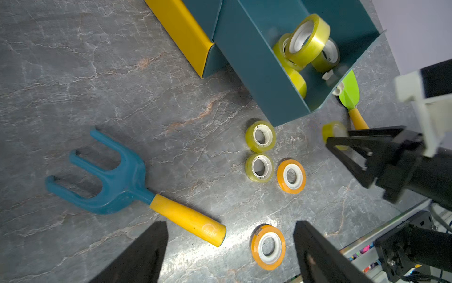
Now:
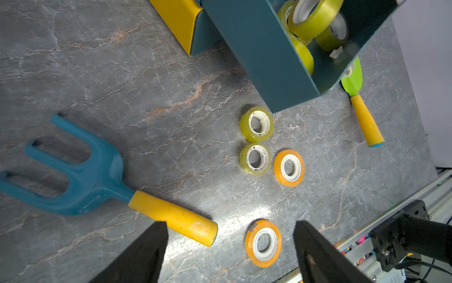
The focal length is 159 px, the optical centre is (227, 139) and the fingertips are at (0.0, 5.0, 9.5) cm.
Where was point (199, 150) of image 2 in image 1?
[209, 159]
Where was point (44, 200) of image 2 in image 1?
[82, 200]
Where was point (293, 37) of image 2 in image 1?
[289, 64]
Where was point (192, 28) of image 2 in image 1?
[205, 58]
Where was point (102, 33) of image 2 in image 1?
[130, 62]
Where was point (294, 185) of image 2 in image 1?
[296, 192]
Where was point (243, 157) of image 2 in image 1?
[248, 166]
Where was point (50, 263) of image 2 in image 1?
[83, 256]
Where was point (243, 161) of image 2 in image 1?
[249, 170]
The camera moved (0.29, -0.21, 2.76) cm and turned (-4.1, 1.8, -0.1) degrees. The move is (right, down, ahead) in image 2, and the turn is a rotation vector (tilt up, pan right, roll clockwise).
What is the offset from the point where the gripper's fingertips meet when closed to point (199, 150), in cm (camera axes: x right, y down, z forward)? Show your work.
Same point in image 1: (209, 159)
Lens distortion: small
With the camera's turn undone = (209, 159) rotated by (4.1, -1.8, 0.1) degrees = (204, 148)
Parallax in x = 204 - 199 = 5 px, too small to triangulate
Depth by eye ≈ 21.3 cm
Right of the camera = (x - centre x) × depth / focal length = (199 - 227) × 21.3 / 159 = -3.8 cm
Down from the camera = (y - centre y) × depth / focal length = (150 - 139) × 21.3 / 159 = 1.5 cm
From the fingertips = (right, down, depth) - fingertips = (-3.8, 1.5, 21.3) - (0.0, 5.0, 9.5) = (-3.8, -3.5, 11.8) cm
Between the fingers? no
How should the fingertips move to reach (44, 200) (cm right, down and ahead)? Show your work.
Same point in image 1: (82, 200)
Lens distortion: small
With the camera's turn undone = (82, 200) rotated by (4.1, -1.8, 0.1) degrees = (76, 189)
Parallax in x = 76 - 44 = 32 px
Pixels from centre = 76 - 227 = -151 px
Depth = (focal length × move right - pixels from centre × move ahead) / parallax = (159 × 0.29 - (-151) × 2.76) / 32 = (46.11 - (-416.76)) / 32 = 462.87 / 32 = 14.5 cm
Right of the camera ≈ -16.8 cm
Down from the camera ≈ 5.3 cm
From the fingertips = (right, down, depth) - fingertips = (-16.8, 5.3, 14.5) - (0.0, 5.0, 9.5) = (-16.8, 0.3, 5.0) cm
Between the fingers? no
